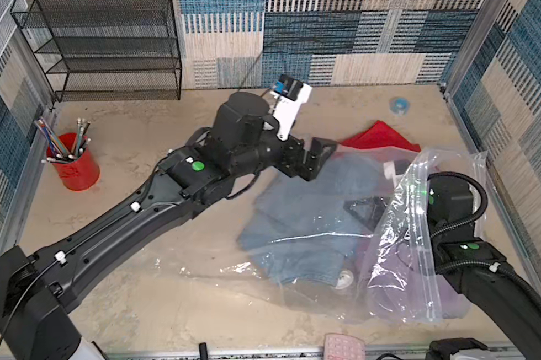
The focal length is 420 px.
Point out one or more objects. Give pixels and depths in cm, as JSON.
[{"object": "red pen cup", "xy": [80, 172], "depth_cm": 98.3}, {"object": "pens in cup", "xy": [61, 155], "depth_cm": 89.3}, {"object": "blue tape roll", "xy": [399, 105], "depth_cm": 118.8}]
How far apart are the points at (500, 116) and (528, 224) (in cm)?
26.8
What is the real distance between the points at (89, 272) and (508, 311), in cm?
50.9
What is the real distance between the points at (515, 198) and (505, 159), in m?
0.10
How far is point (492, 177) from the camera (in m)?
1.08
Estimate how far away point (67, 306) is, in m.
0.41
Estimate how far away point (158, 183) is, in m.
0.52
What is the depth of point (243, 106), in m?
0.55
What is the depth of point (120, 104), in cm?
120.7
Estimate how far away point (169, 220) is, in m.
0.50
